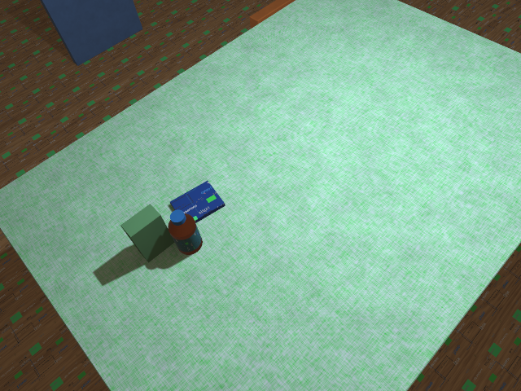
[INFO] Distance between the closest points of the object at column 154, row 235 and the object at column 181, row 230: 0.6 cm
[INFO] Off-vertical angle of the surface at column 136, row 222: 90 degrees
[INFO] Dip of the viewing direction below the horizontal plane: 56 degrees
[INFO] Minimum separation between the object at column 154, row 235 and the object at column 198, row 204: 4.0 cm
